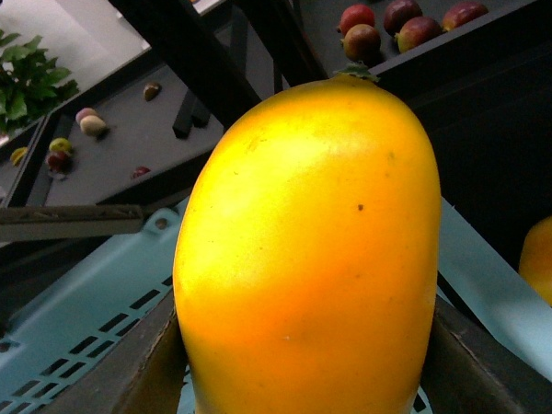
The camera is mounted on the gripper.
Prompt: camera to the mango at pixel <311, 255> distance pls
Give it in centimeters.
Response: 6.4 centimeters from the camera.

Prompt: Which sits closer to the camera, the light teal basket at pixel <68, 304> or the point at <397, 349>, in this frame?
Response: Should be the point at <397, 349>.

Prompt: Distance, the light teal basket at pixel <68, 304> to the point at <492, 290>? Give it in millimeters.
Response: About 241 millimeters apart.

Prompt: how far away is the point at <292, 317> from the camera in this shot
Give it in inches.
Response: Its depth is about 2.5 inches.

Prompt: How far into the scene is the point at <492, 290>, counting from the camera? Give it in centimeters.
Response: Estimated at 13.4 centimeters.

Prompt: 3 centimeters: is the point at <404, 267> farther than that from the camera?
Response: Yes

